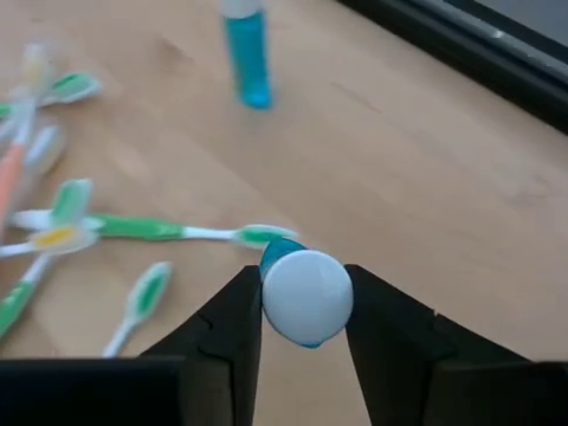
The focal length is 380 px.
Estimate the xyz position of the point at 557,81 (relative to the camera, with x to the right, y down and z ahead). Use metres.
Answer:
(0.171, -0.083, 0.248)

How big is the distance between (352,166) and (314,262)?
15.8cm

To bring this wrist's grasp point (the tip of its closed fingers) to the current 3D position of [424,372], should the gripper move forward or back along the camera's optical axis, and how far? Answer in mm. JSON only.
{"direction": "back", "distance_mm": 47}

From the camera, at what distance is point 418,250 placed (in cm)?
22.1

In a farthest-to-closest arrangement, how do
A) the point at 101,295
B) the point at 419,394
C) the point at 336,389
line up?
the point at 101,295 → the point at 336,389 → the point at 419,394

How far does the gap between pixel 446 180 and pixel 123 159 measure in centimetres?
20.6

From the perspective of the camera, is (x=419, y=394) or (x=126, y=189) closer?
(x=419, y=394)

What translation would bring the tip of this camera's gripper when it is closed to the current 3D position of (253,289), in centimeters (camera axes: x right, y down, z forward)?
(-1.2, -0.2, -2.3)

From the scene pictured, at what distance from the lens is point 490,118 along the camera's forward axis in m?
0.254

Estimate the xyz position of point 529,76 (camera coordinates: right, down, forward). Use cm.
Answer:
(15.6, -8.7, 25.2)

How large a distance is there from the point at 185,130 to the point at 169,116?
1.7 cm

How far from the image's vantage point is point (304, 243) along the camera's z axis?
22.4 centimetres

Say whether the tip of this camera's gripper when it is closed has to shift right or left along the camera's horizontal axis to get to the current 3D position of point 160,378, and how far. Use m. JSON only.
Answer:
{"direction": "left", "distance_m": 0.016}

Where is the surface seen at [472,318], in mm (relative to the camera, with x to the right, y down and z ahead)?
(99, 56, 206)

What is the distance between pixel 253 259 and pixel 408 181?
10.5cm

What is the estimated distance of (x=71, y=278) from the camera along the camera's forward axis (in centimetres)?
21.8

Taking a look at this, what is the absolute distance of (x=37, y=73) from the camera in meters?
0.237

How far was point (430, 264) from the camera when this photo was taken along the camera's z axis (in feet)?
0.714

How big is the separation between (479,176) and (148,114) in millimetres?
219

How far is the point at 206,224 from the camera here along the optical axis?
0.229 metres

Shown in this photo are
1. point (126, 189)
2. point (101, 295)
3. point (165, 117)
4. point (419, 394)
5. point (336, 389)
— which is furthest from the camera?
point (165, 117)

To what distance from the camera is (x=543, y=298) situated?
8.25 inches

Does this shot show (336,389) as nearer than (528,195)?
Yes

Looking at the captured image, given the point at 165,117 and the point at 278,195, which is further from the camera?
the point at 165,117

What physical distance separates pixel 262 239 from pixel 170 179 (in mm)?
75

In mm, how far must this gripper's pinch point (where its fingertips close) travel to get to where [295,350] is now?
106

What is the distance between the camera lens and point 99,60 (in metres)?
0.282
